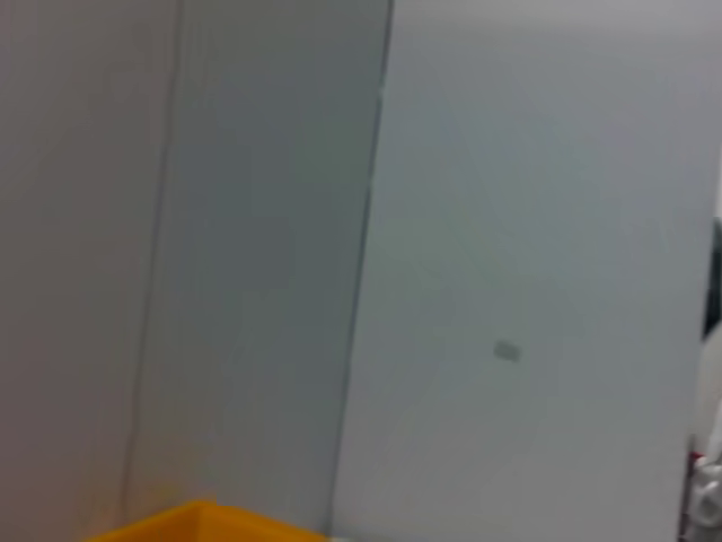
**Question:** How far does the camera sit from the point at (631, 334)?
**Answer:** 30.8 inches.

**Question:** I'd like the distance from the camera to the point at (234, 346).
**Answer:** 24.8 inches.

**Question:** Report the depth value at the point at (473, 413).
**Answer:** 32.8 inches.

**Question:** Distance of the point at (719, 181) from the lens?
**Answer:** 30.4 inches.

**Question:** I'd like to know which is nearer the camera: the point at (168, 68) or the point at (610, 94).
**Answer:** The point at (168, 68).

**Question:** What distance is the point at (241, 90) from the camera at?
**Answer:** 23.4 inches.

